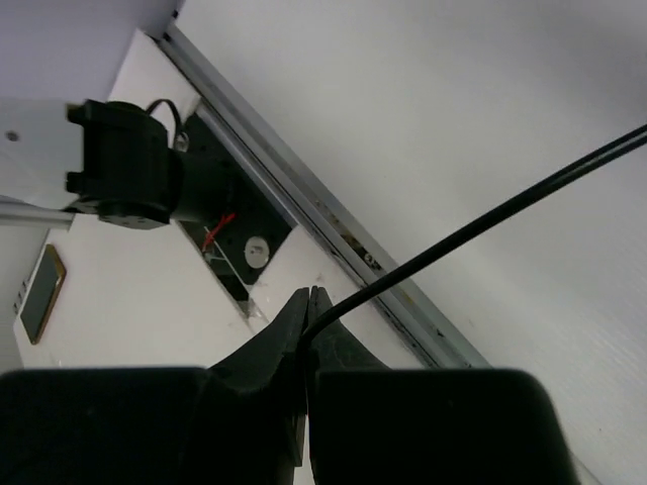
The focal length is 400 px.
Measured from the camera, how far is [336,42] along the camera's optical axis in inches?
12.76

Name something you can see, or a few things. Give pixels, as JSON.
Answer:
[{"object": "cable", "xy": [485, 220]}]

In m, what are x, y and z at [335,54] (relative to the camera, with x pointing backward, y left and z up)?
(-0.325, -0.008, 0.156)

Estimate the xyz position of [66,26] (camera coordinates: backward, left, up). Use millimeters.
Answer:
(-467, 306, 259)

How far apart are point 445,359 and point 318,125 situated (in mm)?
206

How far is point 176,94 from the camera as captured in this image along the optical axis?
45.1cm

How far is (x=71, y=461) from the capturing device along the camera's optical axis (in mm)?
29

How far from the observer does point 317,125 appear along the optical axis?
33.3 cm

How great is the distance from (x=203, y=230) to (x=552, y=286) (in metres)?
0.327

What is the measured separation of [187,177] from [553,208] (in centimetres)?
27.3

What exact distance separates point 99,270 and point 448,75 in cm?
51.4

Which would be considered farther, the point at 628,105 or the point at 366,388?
the point at 628,105

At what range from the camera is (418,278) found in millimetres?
275

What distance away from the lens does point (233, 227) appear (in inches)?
15.03

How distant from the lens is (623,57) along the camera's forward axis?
0.688 feet

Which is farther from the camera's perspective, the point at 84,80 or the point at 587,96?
the point at 84,80

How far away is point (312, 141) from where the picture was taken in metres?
0.336
